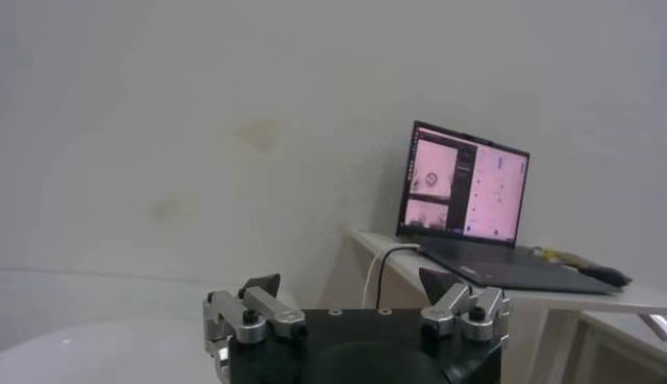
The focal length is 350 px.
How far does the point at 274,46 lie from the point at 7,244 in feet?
1.954

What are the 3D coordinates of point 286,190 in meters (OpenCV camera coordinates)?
(-0.110, -0.012, 0.742)

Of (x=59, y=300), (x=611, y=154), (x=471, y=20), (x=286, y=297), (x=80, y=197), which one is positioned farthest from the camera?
(x=611, y=154)

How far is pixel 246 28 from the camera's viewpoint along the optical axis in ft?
2.217

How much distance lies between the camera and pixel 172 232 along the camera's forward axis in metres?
0.677

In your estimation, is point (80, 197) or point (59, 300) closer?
point (59, 300)

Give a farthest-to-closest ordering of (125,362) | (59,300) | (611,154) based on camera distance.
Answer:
(611,154), (59,300), (125,362)

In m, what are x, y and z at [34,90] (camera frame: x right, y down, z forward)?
(-0.513, -0.179, 0.581)

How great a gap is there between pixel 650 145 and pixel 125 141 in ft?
4.902

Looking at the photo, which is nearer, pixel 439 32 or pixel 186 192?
pixel 186 192

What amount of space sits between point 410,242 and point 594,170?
29.51 inches

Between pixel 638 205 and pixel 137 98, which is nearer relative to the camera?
pixel 137 98

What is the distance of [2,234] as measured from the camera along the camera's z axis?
1.929 feet

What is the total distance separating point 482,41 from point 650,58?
0.645 metres

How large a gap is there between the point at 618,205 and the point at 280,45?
1144 millimetres

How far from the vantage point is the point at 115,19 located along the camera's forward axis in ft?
1.980

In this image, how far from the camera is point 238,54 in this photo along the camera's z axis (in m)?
0.677

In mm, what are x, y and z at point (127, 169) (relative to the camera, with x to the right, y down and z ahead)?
(-390, -49, 639)

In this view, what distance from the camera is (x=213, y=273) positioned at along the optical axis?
71.2cm

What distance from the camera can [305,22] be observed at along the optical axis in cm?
71.2

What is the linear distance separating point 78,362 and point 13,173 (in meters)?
0.391

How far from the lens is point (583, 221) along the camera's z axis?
105.2 centimetres

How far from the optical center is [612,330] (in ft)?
3.298
